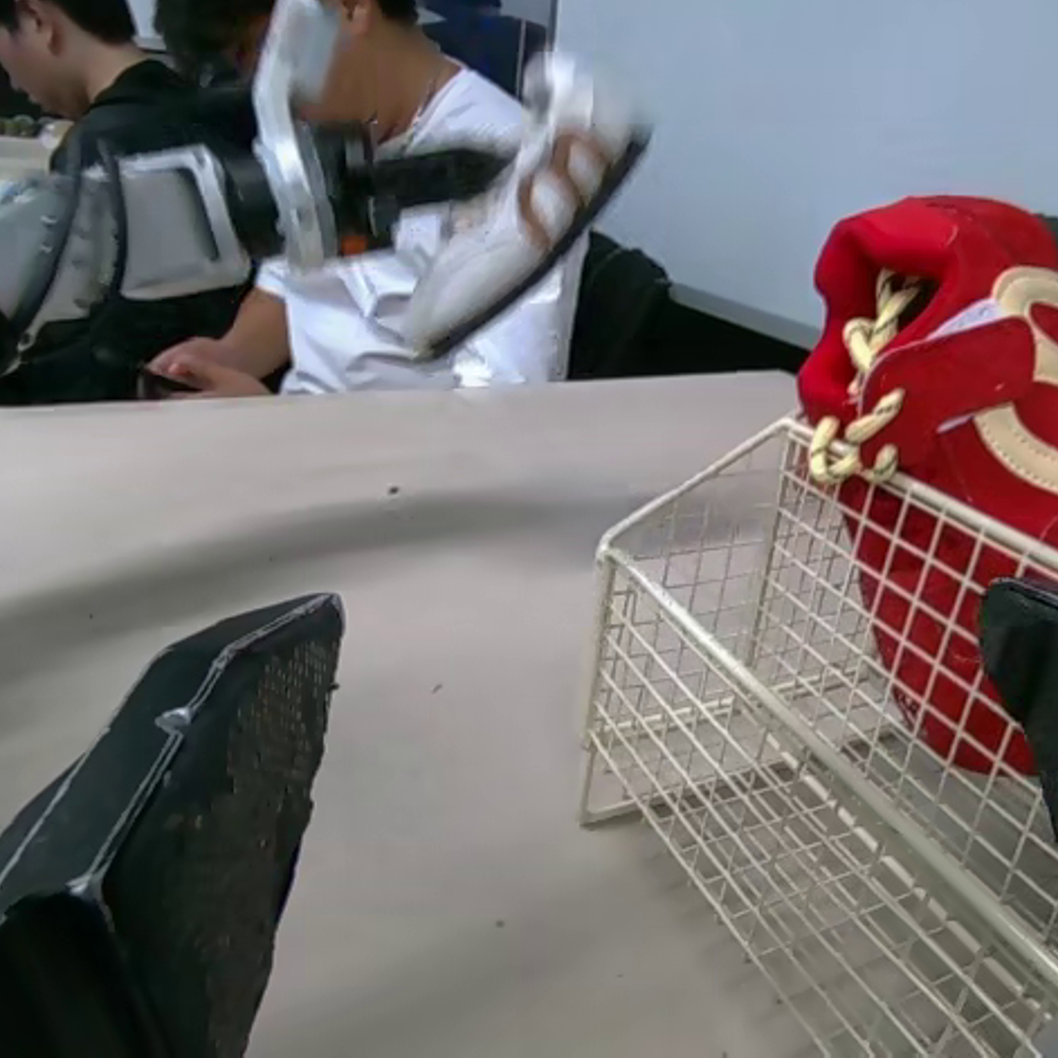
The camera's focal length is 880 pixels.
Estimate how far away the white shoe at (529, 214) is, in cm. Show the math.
Real size ≈ 12.8 cm
Edges: (463, 340), (598, 86)
Apparent size = sqrt((598 - 463)^2 + (340 - 86)^2) = 288 px
Distance = focal length * real size / apparent size = 880 * 12.8 / 288 = 39.1 cm
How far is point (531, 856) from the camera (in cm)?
29.1
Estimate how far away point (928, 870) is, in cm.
15.5
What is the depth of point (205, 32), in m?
0.872
